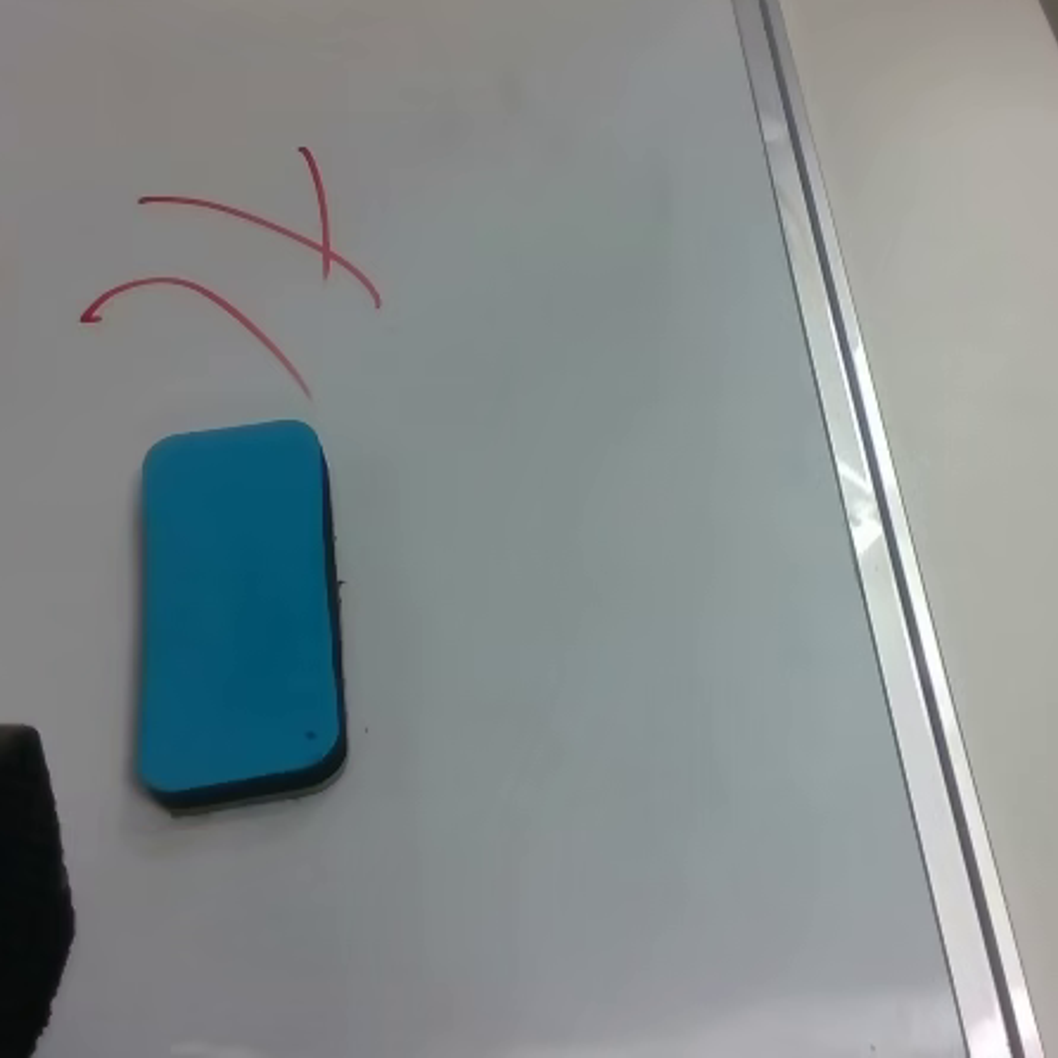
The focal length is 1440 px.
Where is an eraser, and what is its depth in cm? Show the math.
Position in the image: (233, 617)
Edge pixels: (138, 621), (339, 611)
Span in the image = √((339 − 138)² + (621 − 611)²) = 201 px
True span ≈ 5.4 cm
Depth = focal length × true span ÷ span in the image = 1440 × 5.4 ÷ 201 = 38.7 cm
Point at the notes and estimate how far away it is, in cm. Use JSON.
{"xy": [264, 224], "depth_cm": 52.6}
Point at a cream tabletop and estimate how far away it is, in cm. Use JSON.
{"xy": [1052, 392], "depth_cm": 48.7}
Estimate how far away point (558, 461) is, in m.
0.461
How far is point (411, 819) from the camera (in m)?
0.384
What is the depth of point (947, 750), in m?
0.402
